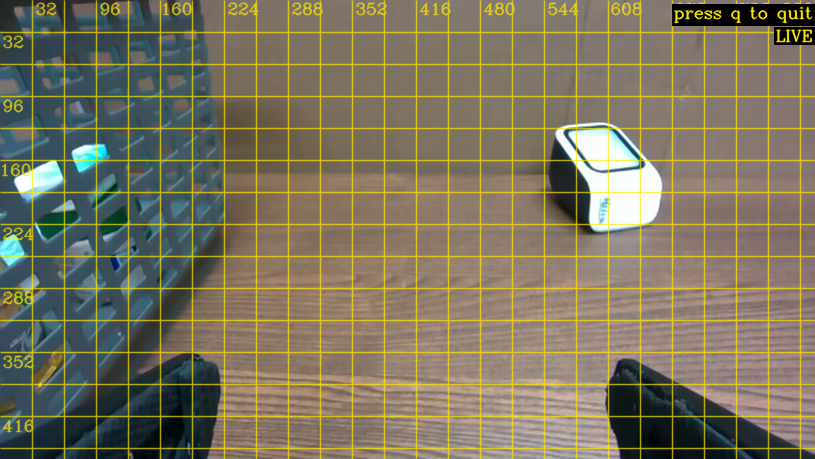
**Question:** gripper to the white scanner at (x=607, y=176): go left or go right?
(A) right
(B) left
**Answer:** (A)

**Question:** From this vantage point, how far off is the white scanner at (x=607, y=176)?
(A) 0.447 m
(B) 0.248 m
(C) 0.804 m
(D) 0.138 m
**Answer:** (A)

